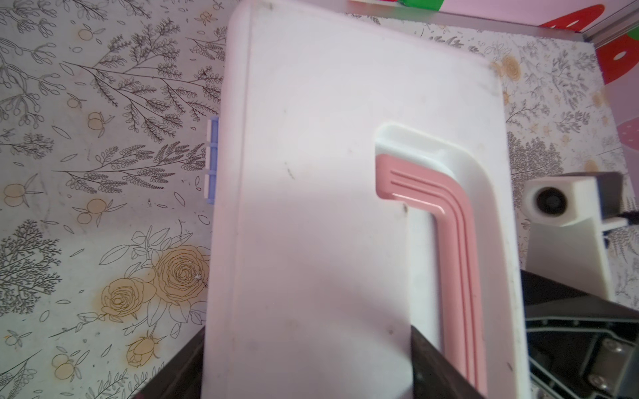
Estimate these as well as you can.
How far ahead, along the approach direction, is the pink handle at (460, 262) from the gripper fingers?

0.014 m

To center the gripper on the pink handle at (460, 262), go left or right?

right

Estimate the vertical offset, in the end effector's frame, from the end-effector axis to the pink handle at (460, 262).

up 0.025 m

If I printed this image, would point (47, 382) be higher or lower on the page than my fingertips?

lower

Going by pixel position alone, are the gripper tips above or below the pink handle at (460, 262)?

below

